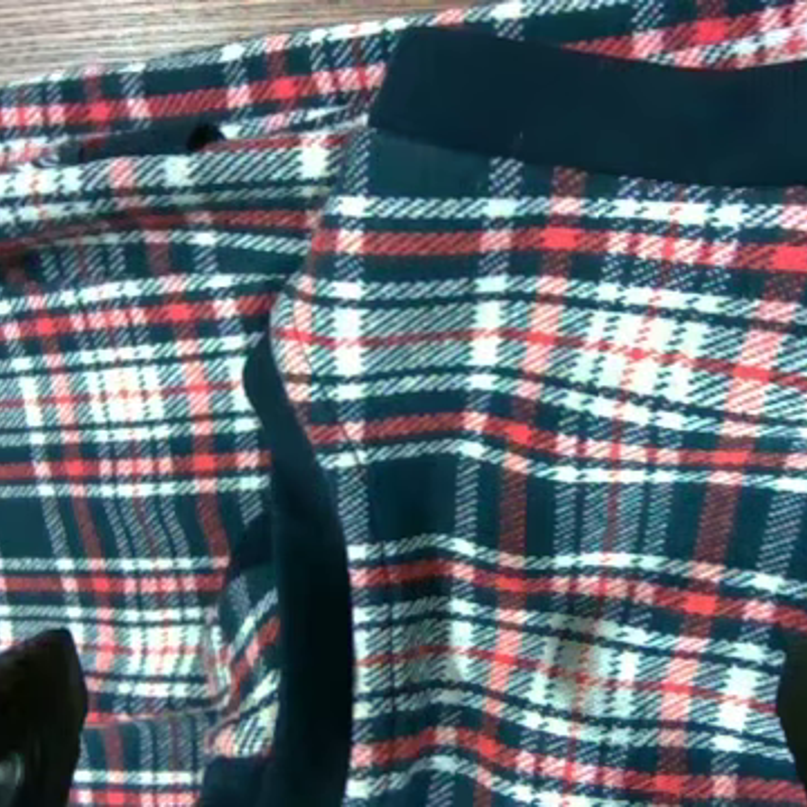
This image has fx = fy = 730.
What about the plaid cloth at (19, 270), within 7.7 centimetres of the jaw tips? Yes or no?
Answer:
No
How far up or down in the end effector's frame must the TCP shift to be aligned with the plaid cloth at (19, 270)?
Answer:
3.8 centimetres up
